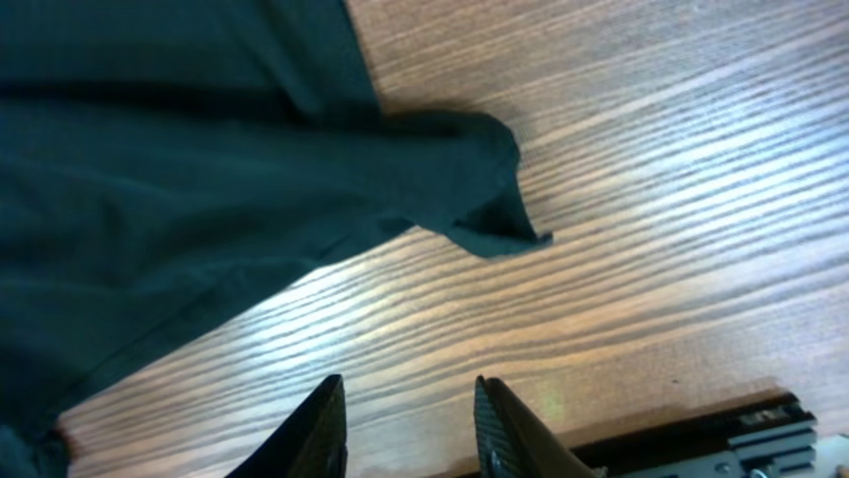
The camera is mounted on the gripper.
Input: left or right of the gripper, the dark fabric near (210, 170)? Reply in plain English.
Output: Aligning the TCP with the dark fabric near (210, 170) requires a shift to the left.
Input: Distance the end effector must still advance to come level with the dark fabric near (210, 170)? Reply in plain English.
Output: Ignoring sideways offset, the dark fabric near (210, 170) is ahead of the fingertips along the tool axis by 11.8 centimeters.
